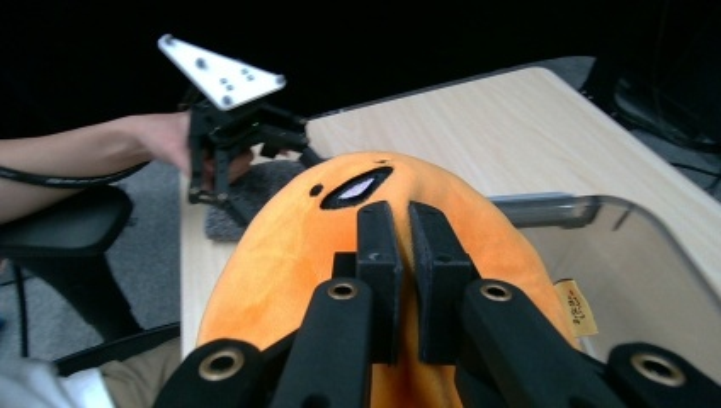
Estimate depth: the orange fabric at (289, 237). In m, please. Maybe 0.127 m.
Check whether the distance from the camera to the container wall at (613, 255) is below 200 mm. Nope
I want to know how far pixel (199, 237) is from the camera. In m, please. The camera is 0.436 m from pixel (199, 237).
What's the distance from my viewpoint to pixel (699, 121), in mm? I'd estimate 1366 mm.
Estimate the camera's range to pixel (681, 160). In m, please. About 1.393 m.
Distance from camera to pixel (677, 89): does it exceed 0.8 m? Yep
